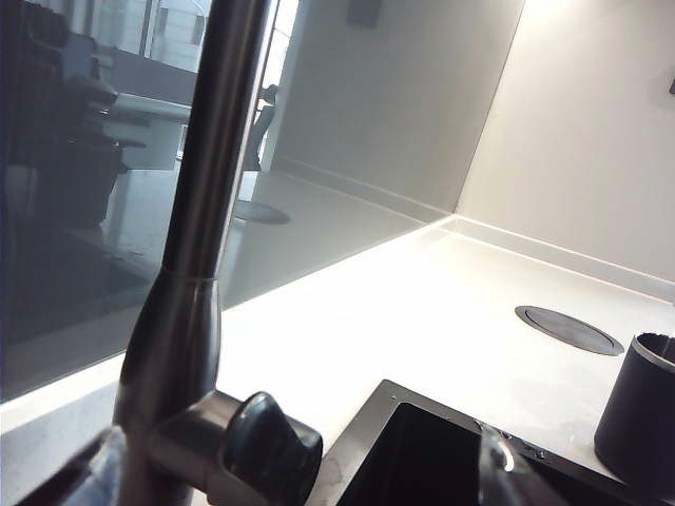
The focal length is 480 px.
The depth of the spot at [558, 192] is 128.6 centimetres.
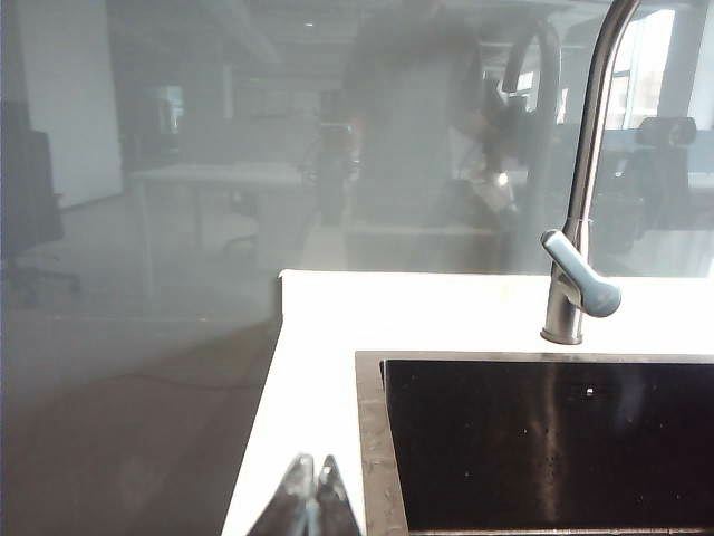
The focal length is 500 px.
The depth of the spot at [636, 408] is 53.4 centimetres.
